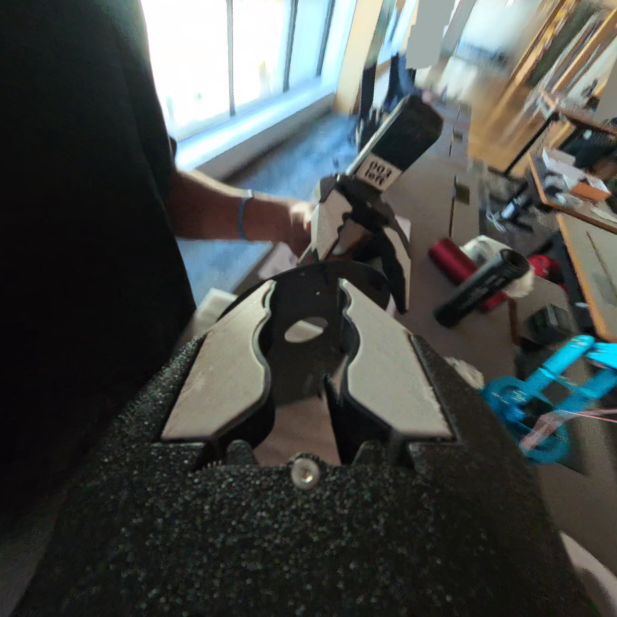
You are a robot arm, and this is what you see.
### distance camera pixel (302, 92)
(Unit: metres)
3.564 metres

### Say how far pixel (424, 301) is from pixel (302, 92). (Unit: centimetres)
421.1 centimetres

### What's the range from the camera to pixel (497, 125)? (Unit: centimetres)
478.3 centimetres

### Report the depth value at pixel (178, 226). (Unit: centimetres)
38.4 centimetres

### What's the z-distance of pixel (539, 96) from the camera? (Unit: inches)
134.2 inches

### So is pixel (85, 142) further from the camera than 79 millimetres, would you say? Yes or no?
yes

